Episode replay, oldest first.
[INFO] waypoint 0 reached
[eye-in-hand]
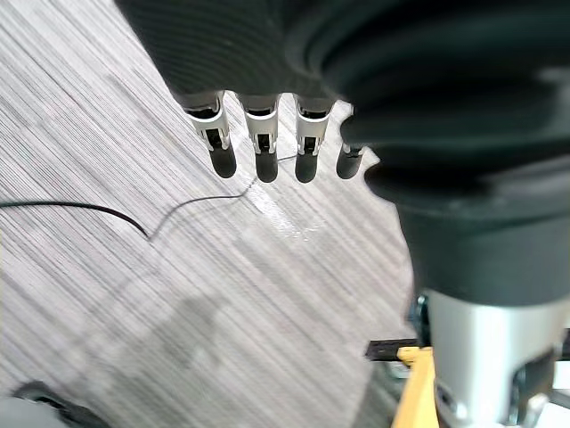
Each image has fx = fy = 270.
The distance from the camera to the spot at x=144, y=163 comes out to sixty-four centimetres.
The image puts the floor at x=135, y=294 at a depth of fifty-three centimetres.
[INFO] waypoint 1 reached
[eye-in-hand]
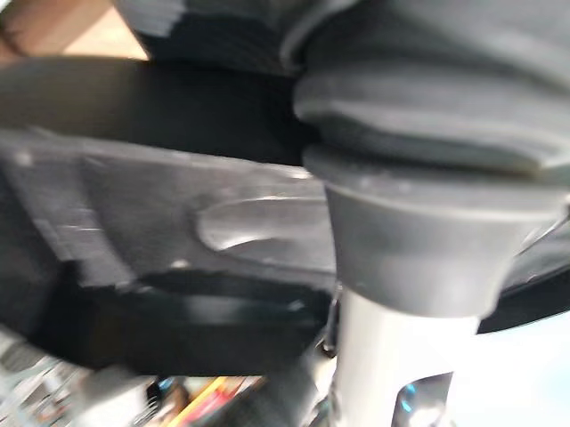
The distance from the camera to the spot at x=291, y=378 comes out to fourteen centimetres.
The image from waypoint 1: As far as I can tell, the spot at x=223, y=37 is nine centimetres from the camera.
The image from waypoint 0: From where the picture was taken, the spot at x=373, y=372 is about seventy centimetres away.
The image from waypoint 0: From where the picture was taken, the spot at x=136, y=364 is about forty-nine centimetres away.
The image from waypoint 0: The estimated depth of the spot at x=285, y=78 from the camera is seven centimetres.
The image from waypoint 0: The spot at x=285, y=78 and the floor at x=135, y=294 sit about fifty-eight centimetres from each other.
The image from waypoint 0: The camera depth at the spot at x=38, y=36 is sixty-three centimetres.
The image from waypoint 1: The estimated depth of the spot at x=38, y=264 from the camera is fifteen centimetres.
